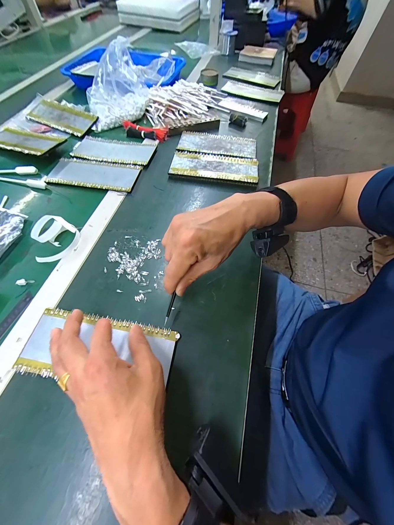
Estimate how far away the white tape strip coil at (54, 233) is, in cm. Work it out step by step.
Opposite edges: (30, 235), (80, 235)
Actual span ≈ 8.8 cm
Apparent span = 80 − 30 = 50 px
Focal length ≈ 200 px
Depth = focal length × actual span ÷ apparent span = 200 × 8.8 ÷ 50 = 35.2 cm
